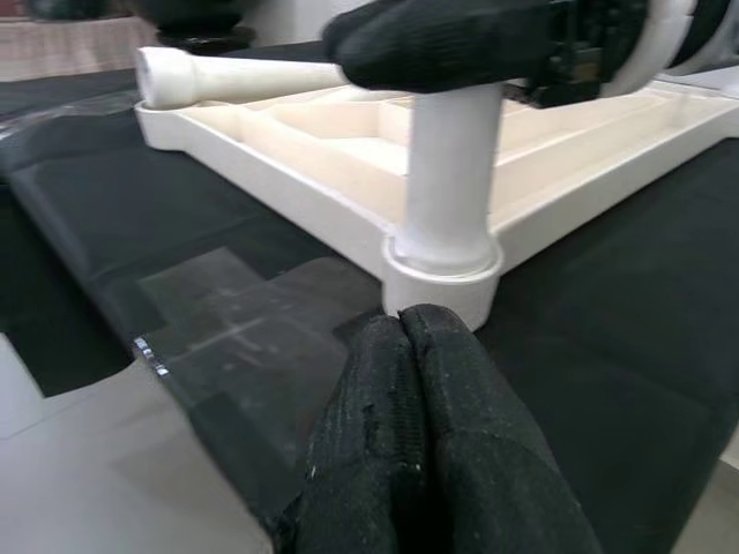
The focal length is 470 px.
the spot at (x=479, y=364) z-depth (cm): 7
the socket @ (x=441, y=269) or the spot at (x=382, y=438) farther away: socket @ (x=441, y=269)
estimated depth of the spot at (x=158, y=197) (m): 0.31
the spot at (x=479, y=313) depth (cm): 20
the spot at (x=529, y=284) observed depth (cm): 23
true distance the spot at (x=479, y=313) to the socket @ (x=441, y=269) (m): 0.03
